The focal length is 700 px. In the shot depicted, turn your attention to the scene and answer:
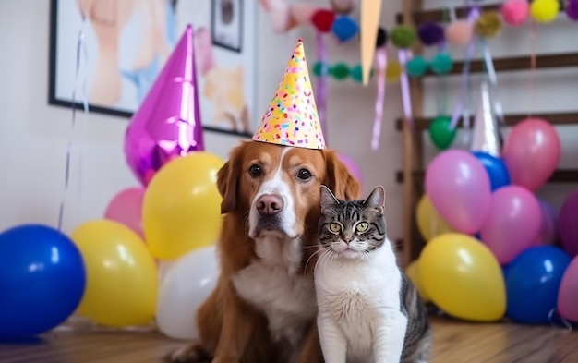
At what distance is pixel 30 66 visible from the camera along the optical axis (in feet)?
9.23

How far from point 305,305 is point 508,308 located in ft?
5.06

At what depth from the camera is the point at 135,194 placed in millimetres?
2945

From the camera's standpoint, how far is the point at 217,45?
388 cm

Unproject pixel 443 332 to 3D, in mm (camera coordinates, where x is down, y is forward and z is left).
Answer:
(593, 2730, -605)

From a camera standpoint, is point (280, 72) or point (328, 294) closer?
point (328, 294)

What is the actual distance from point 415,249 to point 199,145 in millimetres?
1563

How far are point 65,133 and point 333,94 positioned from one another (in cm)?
188

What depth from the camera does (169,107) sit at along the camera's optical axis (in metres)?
2.73

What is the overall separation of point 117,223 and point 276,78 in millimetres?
1895

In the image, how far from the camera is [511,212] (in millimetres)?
3080

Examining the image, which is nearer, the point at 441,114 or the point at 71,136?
the point at 71,136

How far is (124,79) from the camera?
3.24 meters

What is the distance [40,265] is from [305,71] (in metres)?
1.11

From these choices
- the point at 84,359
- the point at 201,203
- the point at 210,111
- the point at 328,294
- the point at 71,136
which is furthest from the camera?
the point at 210,111

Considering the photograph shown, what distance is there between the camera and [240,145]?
75.4 inches

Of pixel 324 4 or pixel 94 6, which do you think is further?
pixel 324 4

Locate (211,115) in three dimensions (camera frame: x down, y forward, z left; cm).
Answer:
(-36, 381, 42)

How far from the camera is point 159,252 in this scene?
2.69 meters

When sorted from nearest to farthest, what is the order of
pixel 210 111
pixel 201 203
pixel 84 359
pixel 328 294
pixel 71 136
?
pixel 328 294 < pixel 84 359 < pixel 201 203 < pixel 71 136 < pixel 210 111

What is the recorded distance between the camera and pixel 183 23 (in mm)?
3607

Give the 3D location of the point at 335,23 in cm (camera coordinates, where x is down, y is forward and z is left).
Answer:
(-87, 386, -26)

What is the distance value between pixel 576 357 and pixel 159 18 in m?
2.41
